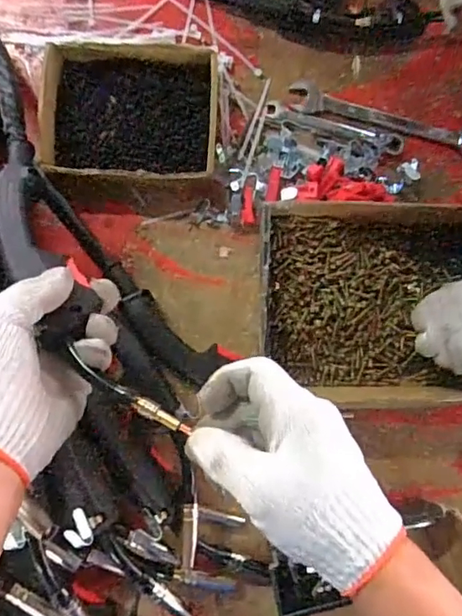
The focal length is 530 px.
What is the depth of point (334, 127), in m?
0.572
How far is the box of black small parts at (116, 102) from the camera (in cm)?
54.0
